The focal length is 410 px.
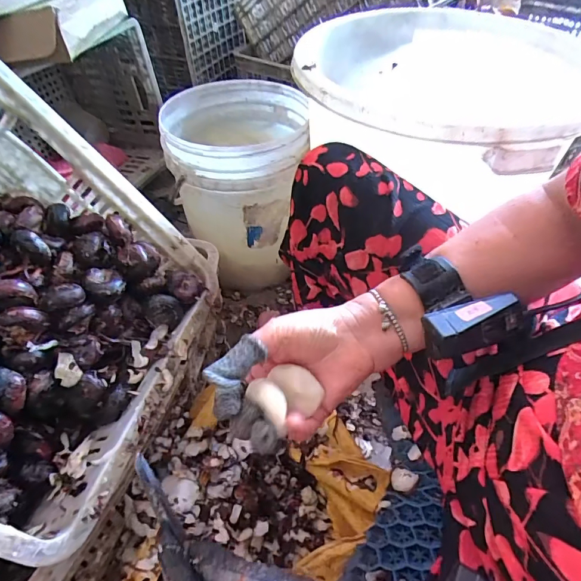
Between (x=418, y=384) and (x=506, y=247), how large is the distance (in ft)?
0.591

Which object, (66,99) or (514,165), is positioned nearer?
(514,165)

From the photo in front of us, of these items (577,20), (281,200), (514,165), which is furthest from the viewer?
(577,20)

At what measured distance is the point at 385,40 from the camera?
80.2cm

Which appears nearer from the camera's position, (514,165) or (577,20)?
(514,165)

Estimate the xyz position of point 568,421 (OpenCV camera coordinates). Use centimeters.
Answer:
(16.2, 7.6, 23.9)

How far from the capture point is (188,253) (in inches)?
21.72

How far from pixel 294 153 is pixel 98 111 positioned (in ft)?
2.655

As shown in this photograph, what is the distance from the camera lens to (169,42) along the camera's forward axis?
127.7cm

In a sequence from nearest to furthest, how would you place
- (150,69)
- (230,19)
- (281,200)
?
(281,200)
(150,69)
(230,19)

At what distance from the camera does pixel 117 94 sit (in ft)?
4.085

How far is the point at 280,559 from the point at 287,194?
0.599m

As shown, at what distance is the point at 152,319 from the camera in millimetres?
505

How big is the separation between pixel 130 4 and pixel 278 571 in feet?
4.846

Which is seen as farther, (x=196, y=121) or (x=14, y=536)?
(x=196, y=121)

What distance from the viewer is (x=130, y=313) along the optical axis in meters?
0.512

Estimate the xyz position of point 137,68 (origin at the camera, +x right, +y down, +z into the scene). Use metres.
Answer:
(-0.429, -0.622, 1.149)

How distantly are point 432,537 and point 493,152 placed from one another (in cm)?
41.9

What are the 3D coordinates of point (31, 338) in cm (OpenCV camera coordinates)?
(-26.8, 5.0, 42.5)

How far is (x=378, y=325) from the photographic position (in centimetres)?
31.7

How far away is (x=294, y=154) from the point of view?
29.61 inches

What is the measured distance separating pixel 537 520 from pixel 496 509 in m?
0.049

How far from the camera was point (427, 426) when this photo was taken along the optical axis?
409 millimetres
